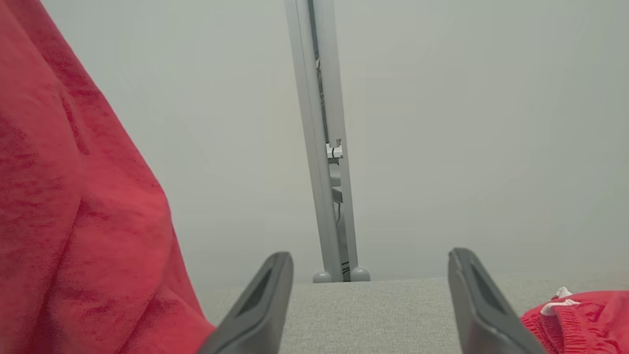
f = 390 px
What's the camera depth reading for the grey post at 312,109? (in centimetres) Just the number.
Answer: 68
Compared with the point at 427,93, is the point at 566,348 closer to the camera?
Answer: Yes
the point at 212,180 vs the point at 513,193, which is further away
Answer: point at 212,180
Estimate the camera's range to the point at 462,169. (in centimetres) Just the number.
Answer: 65
